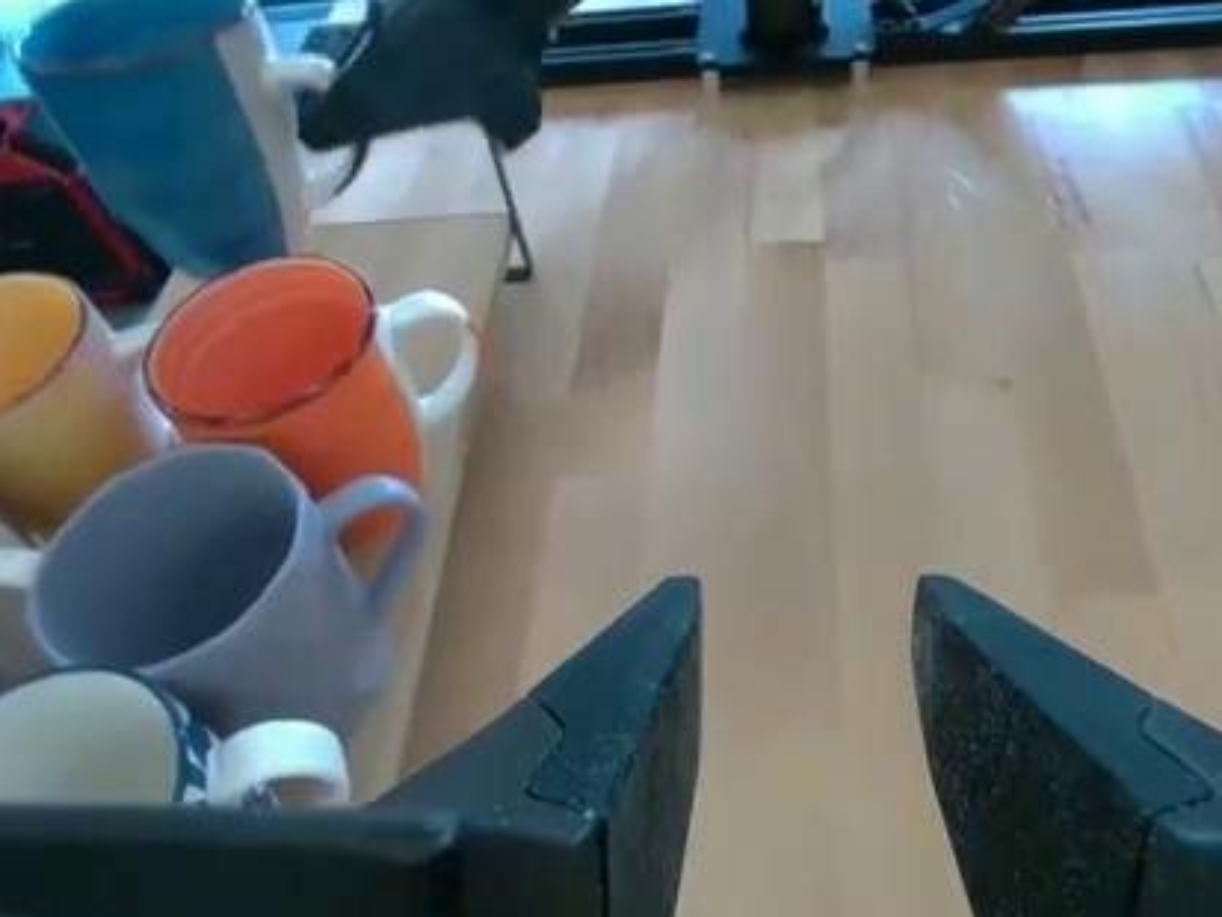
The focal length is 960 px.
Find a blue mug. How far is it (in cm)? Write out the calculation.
Pixel: (164, 84)
Edges: (92, 186), (294, 56)
Span in the image = √((294 - 92)² + (186 - 56)²) = 240 px
True span ≈ 9.1 cm
Depth = focal length × true span / span in the image = 960 × 9.1 / 240 = 36.4 cm
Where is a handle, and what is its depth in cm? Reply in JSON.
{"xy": [282, 749], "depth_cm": 26.4}
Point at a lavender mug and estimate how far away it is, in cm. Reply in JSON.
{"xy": [196, 593], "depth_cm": 34.5}
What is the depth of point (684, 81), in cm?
70.7
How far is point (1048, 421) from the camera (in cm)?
48.3
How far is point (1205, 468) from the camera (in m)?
0.456
